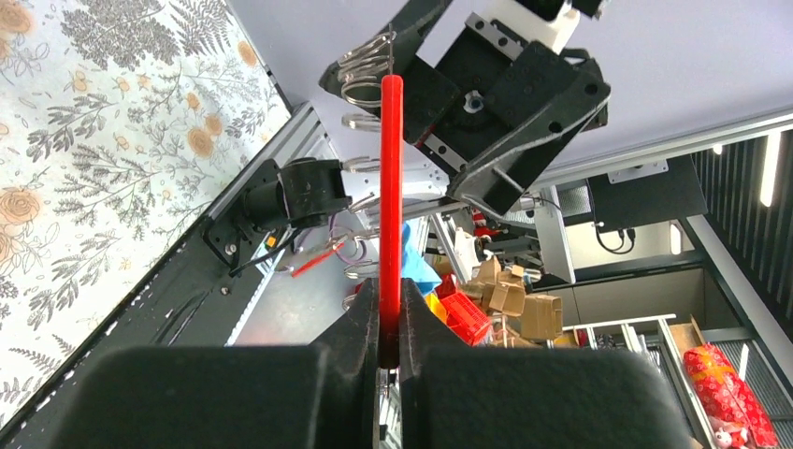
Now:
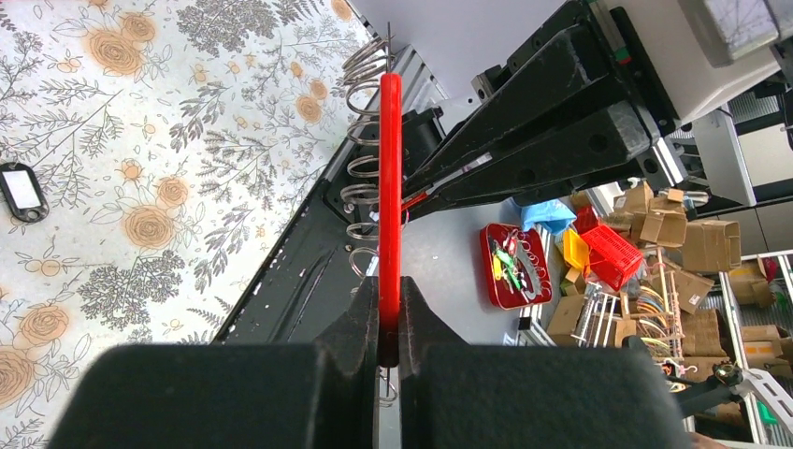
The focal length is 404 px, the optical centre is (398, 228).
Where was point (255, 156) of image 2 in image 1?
[133, 181]
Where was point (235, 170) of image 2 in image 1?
[106, 192]
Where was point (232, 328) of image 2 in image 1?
[69, 375]
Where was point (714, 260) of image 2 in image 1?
[544, 329]
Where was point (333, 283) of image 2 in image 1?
[203, 328]
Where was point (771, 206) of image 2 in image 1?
[584, 286]
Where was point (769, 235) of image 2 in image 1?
[582, 310]
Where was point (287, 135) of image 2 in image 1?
[173, 164]
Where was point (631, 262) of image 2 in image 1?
[481, 327]
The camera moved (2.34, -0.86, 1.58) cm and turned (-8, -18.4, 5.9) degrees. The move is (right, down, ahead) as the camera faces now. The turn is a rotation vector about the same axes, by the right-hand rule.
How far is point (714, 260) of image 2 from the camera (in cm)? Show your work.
Match in image 1: (544, 329)
Lens distortion: small
Without the rotation = (544, 329) rotated by (8, 18.4, -5.9) degrees = (719, 259)
Disparity in x = 719 - 714 = 5 px, too small to triangulate
Estimated depth ~ 339.7 cm
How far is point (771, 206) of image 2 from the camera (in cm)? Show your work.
Match in image 1: (584, 286)
Lens distortion: small
Without the rotation = (584, 286) rotated by (8, 18.4, -5.9) degrees = (777, 204)
Disparity in x = 777 - 771 = 6 px, too small to triangulate
Estimated depth ~ 392.4 cm
